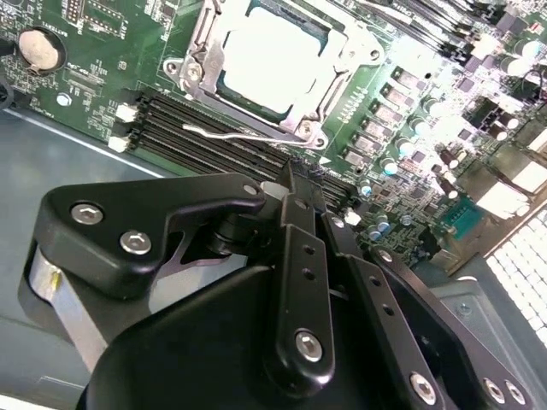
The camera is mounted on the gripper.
depth at the long black memory connector strips seen at (199,148): 21 centimeters
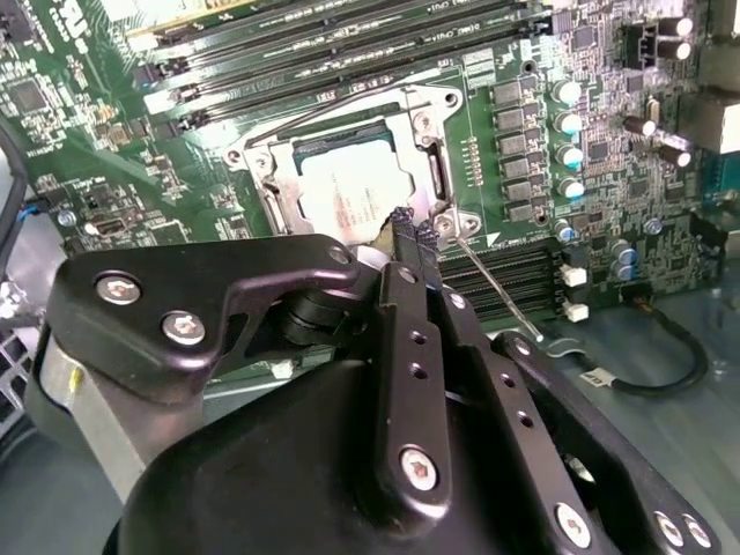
depth at the cpu seen at (345,195): 20 centimeters
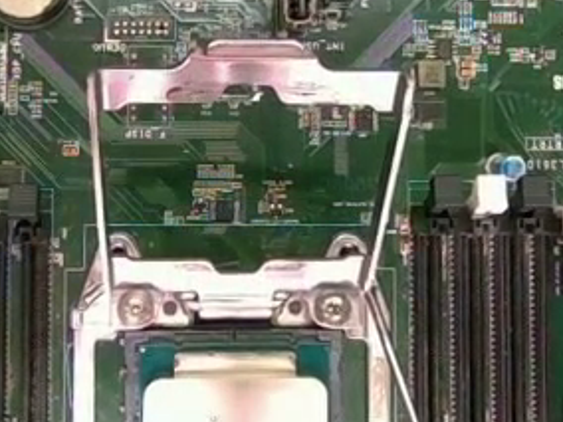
depth at the spot at pixel (562,220): 19 centimeters
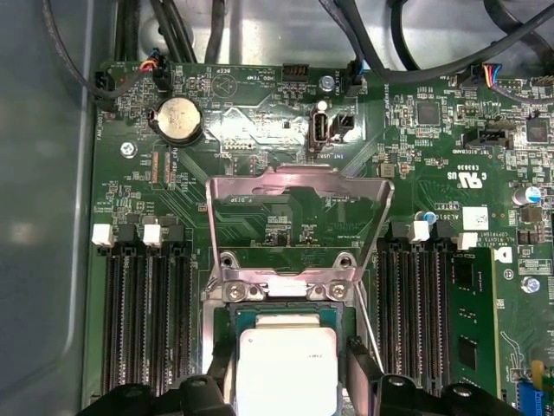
depth at the spot at pixel (396,66): 19 centimeters
